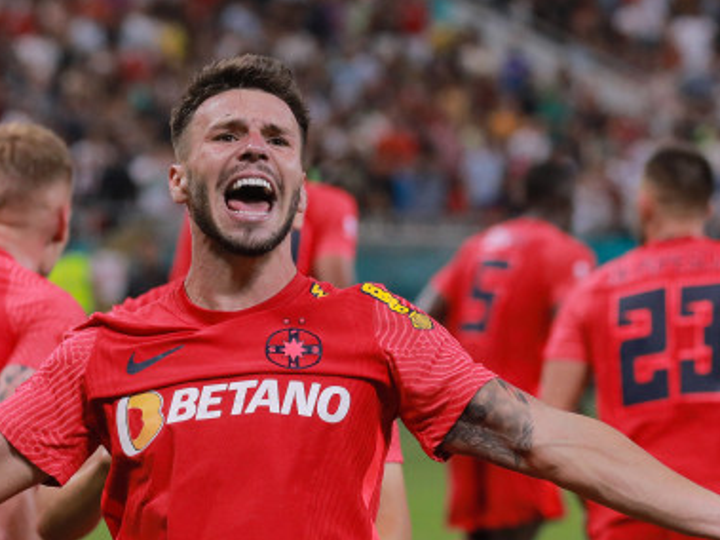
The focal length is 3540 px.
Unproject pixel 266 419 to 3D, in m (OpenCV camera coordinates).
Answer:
(-0.19, 0.30, 7.23)

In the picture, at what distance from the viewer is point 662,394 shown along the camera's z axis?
503 inches

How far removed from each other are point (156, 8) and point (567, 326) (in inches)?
1648

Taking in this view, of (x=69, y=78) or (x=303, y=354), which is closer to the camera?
(x=303, y=354)

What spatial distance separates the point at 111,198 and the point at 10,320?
36639 millimetres

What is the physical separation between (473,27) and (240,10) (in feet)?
27.6

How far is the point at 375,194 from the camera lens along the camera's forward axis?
1995 inches

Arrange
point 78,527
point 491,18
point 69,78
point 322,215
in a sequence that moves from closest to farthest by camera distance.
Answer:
point 78,527 → point 322,215 → point 69,78 → point 491,18

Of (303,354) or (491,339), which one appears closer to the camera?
(303,354)

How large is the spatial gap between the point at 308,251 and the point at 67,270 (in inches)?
1039

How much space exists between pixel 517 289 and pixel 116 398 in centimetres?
1025

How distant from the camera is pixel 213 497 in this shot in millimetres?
7195

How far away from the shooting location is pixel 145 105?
4994 cm

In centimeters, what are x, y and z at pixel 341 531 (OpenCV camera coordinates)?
(-4, 54, 730)

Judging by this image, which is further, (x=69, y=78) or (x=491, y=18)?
(x=491, y=18)

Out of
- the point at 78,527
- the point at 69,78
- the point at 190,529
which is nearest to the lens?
the point at 190,529

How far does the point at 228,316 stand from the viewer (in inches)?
295

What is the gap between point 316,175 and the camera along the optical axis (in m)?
20.3

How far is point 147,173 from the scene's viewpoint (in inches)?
1838

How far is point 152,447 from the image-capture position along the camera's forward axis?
24.0 ft

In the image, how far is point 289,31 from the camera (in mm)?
57104

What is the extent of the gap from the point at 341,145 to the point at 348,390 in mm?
43208

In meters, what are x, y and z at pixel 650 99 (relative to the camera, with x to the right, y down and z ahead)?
(5.21, -3.05, 63.75)
